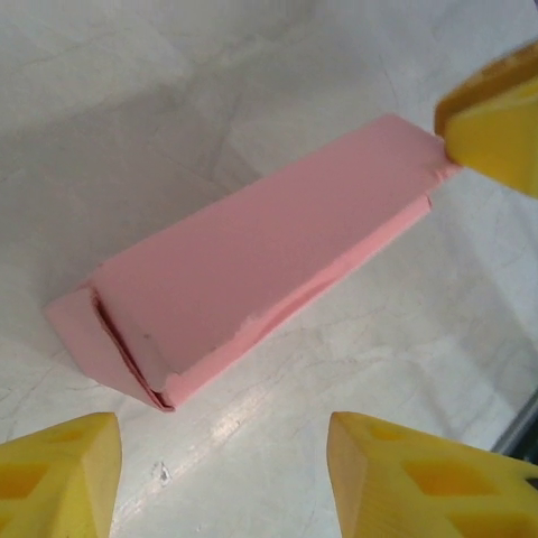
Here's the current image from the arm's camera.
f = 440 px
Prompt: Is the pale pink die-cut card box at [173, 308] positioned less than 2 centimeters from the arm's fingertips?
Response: No.

